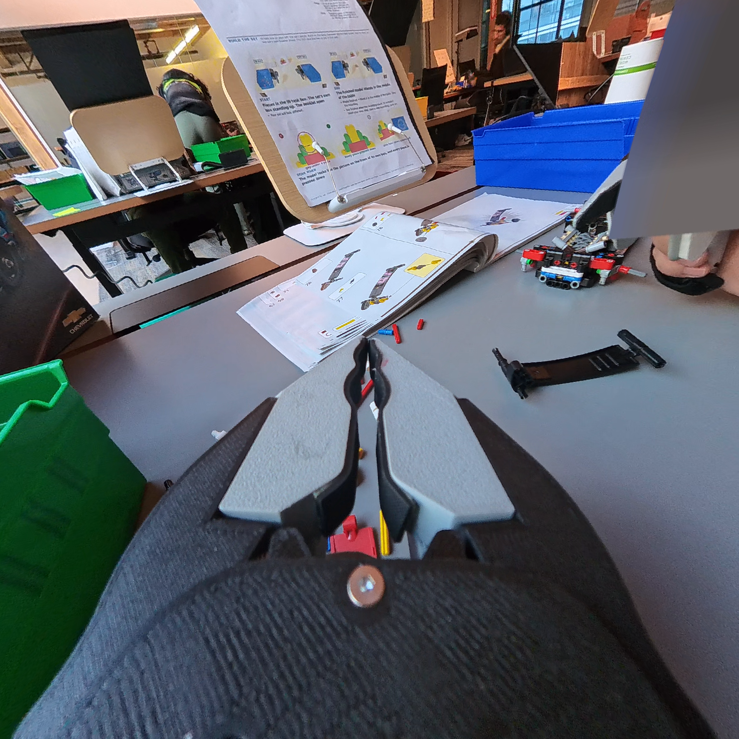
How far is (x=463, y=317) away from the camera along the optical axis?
0.321 metres

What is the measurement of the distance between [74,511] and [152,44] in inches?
292.87

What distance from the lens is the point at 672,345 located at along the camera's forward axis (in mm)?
245

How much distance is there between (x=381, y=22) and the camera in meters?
1.506

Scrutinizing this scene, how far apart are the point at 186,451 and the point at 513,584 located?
25.8 centimetres

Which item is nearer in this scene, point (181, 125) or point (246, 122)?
point (246, 122)

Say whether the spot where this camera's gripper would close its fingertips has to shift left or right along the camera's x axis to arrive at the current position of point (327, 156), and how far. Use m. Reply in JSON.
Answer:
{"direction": "left", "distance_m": 0.065}

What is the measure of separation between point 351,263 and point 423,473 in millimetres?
391

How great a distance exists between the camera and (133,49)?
1.036 meters

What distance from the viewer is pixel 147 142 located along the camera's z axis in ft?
4.204

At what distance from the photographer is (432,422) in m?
0.087

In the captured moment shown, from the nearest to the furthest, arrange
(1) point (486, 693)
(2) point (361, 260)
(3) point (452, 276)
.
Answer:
(1) point (486, 693) → (3) point (452, 276) → (2) point (361, 260)

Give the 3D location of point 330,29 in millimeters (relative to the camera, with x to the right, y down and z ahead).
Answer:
(-63, -544, 496)

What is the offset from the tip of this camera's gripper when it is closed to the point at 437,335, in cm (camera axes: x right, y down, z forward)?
(6.7, -1.9, 15.4)

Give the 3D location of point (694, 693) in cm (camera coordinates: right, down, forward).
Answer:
(12.0, 12.0, 11.4)

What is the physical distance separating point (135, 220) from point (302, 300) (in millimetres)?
1468

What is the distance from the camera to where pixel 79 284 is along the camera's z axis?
7.992 ft

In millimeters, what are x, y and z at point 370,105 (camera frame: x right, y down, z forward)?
(1, -446, 524)

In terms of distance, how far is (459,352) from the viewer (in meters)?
0.280

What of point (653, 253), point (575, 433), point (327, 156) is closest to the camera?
point (575, 433)

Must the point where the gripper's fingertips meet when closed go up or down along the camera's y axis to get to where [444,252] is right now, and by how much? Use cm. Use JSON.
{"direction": "up", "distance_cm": 12.3}

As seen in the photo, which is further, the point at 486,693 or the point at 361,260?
the point at 361,260

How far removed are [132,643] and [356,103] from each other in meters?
0.668

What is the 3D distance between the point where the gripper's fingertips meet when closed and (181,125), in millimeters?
2392

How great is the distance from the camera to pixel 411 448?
3.11 inches

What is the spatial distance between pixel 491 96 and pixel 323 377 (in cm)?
390.3

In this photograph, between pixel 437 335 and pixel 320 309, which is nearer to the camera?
pixel 437 335
